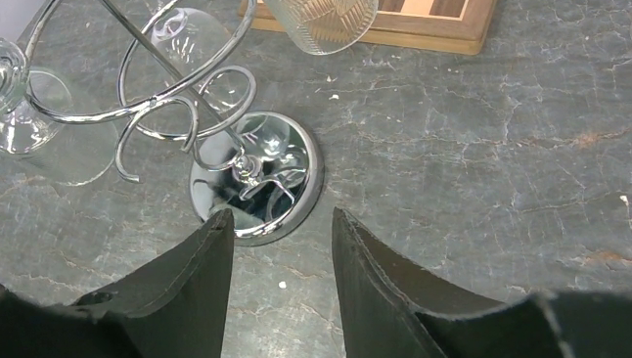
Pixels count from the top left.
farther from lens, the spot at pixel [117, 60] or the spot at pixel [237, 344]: The spot at pixel [117, 60]
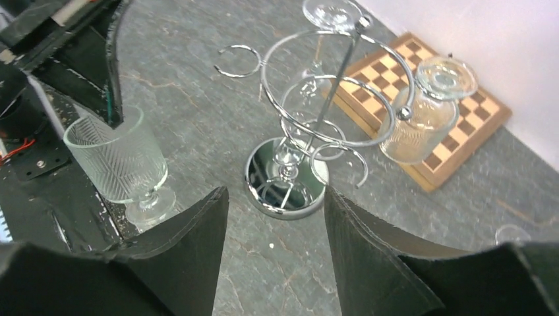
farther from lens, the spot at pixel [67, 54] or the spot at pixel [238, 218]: The spot at pixel [238, 218]
